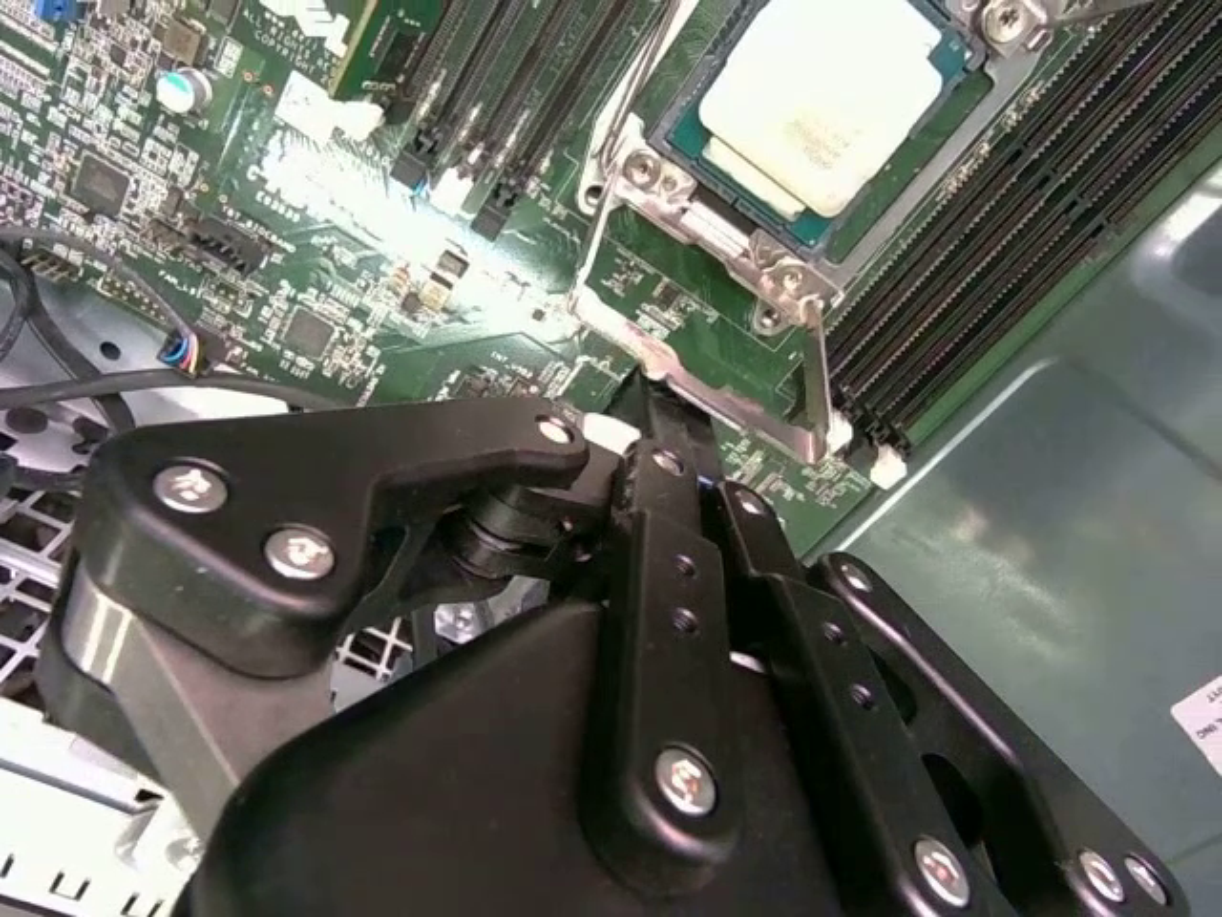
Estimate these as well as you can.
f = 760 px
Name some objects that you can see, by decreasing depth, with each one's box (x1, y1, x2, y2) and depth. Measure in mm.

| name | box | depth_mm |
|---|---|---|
| black RAM slot | [829, 8, 1170, 374] | 198 |
| black RAM slot | [888, 76, 1222, 426] | 188 |
| green motherboard | [0, 0, 1222, 554] | 187 |
| black RAM slot | [850, 23, 1220, 416] | 184 |
| black RAM slot | [836, 15, 1205, 403] | 180 |
| black RAM slot | [466, 0, 582, 168] | 174 |
| black RAM slot | [474, 0, 634, 241] | 171 |
| black RAM slot | [411, 0, 531, 170] | 171 |
| black RAM slot | [388, 0, 470, 124] | 167 |
| black RAM slot | [391, 0, 521, 189] | 165 |

